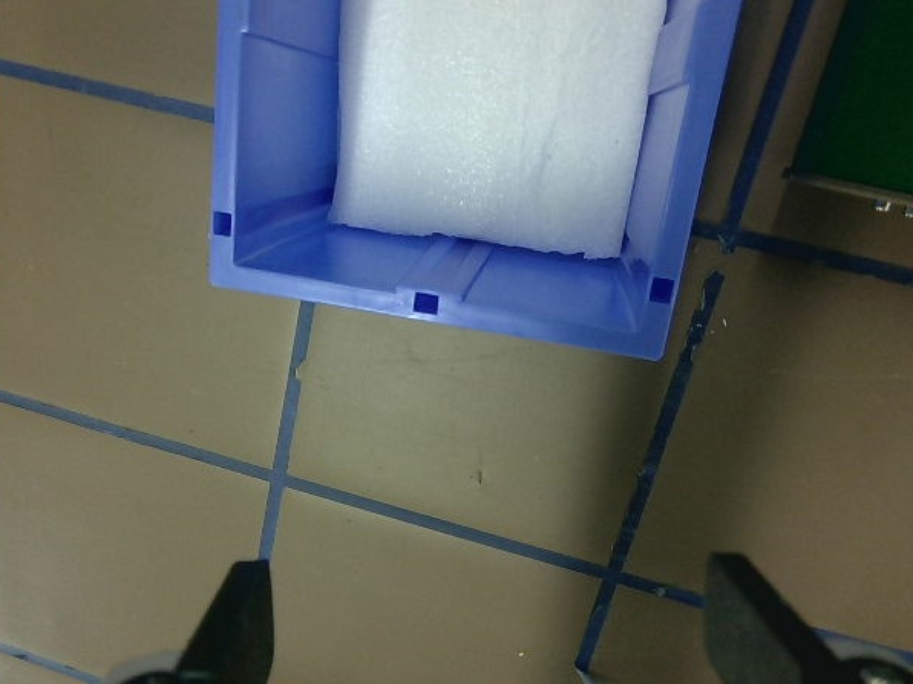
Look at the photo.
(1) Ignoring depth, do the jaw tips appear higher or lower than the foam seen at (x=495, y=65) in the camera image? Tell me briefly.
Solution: The jaw tips are lower in the camera image.
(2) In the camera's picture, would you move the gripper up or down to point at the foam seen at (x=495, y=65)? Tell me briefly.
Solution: In the picture, up.
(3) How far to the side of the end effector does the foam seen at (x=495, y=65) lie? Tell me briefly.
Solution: Approximately 2.4 cm right.
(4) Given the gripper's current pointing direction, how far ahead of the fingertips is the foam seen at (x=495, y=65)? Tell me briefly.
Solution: Roughly 23.4 cm.
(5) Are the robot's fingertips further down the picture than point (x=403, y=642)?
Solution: No.
